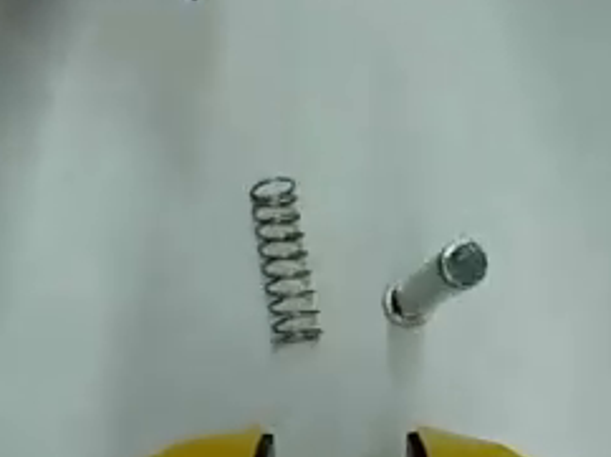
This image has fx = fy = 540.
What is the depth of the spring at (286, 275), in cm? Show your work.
Physical span ≈ 5.6 cm
Edge pixels: (270, 177), (297, 342)
Span in pixels = sqrt((297 - 270)^2 + (342 - 177)^2) = 167 px
Depth = focal length * physical span / span in pixels = 540 * 5.6 / 167 = 18.1 cm
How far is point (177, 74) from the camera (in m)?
0.195
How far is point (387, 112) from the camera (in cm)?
19.6
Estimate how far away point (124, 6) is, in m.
0.205
